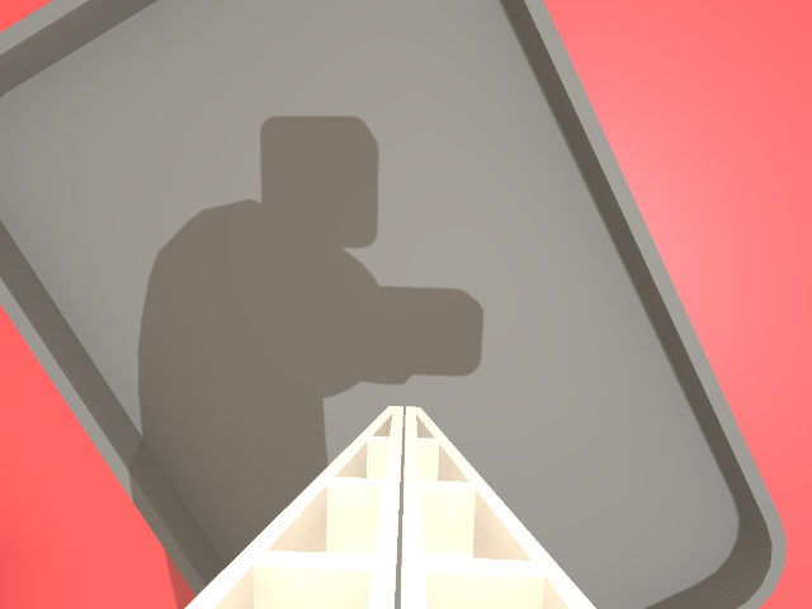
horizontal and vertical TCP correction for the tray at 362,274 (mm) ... left 16; up 43
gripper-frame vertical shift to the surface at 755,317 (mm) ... up 26
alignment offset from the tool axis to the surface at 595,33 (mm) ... right 67; up 127
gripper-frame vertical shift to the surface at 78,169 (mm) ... up 81
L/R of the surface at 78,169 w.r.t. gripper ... left
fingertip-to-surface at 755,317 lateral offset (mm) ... right 134
